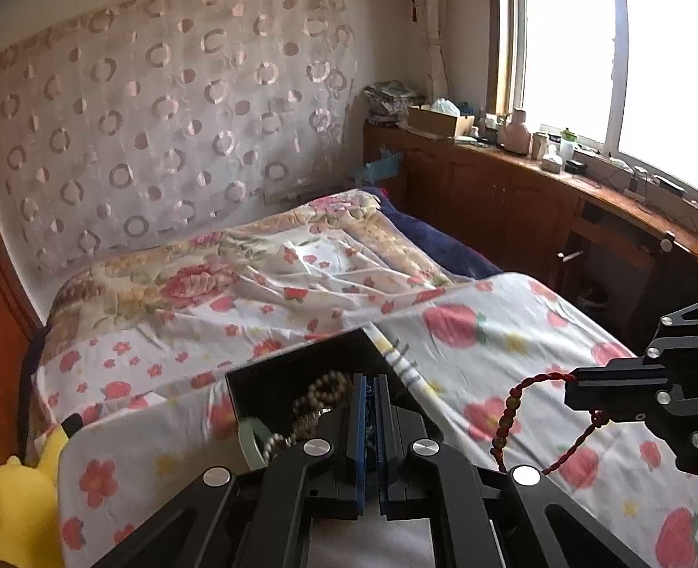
The photo places point 299,463 at a depth of 2.8 inches.
Between point 371,255 and point 130,436, the lens is nearest to point 130,436.
Of point 130,388 and point 146,308, the one nearer the lens is point 130,388.
